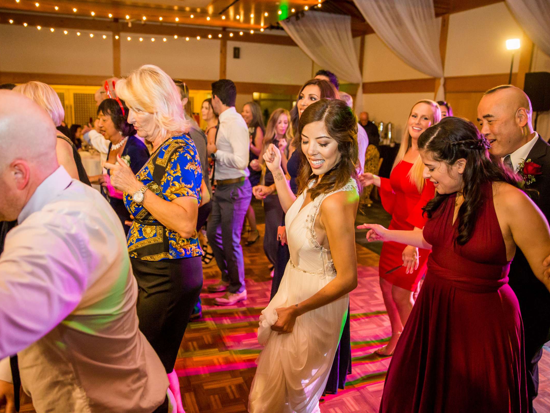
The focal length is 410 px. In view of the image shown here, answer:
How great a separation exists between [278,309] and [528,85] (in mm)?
6036

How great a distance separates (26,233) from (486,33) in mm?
8027

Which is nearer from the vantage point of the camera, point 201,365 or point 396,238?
point 396,238

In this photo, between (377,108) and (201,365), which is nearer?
(201,365)

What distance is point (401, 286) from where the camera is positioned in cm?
266

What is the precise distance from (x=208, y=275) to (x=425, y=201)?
8.11 ft

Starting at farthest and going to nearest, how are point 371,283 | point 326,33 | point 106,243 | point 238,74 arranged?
point 238,74, point 326,33, point 371,283, point 106,243

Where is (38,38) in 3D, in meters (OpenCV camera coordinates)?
(-5.16, -3.67, 8.74)

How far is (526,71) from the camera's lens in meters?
6.40

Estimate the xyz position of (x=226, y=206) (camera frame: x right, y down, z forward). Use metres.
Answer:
(-0.42, 0.00, 3.50)

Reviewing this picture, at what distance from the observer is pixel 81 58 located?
9.10 m

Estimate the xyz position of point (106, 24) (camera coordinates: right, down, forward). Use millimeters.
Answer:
(-3807, -4110, 9100)

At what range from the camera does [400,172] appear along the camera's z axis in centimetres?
276

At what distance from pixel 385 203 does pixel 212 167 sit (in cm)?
173

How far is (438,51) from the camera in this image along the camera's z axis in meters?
6.73

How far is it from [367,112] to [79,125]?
6536mm

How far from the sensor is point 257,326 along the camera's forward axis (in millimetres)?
3253

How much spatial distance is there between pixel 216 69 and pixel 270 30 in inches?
70.4

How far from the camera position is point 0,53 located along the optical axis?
859cm

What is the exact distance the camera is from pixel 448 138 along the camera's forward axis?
1536 millimetres

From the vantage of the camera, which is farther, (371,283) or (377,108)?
(377,108)

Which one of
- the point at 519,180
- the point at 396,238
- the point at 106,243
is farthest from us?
the point at 396,238

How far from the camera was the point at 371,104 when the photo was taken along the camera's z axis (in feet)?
32.9
